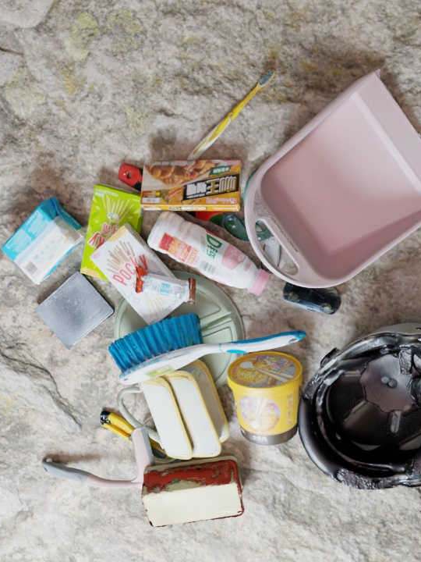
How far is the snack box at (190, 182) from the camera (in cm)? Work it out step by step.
Edge pixels: (141, 184), (240, 185)
Physical size: about 15.3 cm
Size in the image = sqrt((240 - 141)^2 + (185 - 184)^2) = 99 px
Focal length: about 720 px
Depth = focal length * physical size / size in the image = 720 * 15.3 / 99 = 111.3 cm
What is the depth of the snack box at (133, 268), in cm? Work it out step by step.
Edge pixels: (107, 239), (174, 310)
Physical size: about 15.7 cm
Size in the image = sqrt((174 - 107)^2 + (310 - 239)^2) = 98 px
Depth = focal length * physical size / size in the image = 720 * 15.7 / 98 = 115.3 cm
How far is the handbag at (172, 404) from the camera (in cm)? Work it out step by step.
Edge pixels: (122, 415), (213, 380)
Physical size: about 16.5 cm
Size in the image = sqrt((213 - 122)^2 + (415 - 380)^2) = 97 px
Depth = focal length * physical size / size in the image = 720 * 16.5 / 97 = 122.5 cm
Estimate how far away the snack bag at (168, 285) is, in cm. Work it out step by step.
Edge pixels: (136, 279), (195, 290)
Physical size: about 9.4 cm
Size in the image = sqrt((195 - 136)^2 + (290 - 279)^2) = 60 px
Depth = focal length * physical size / size in the image = 720 * 9.4 / 60 = 112.8 cm
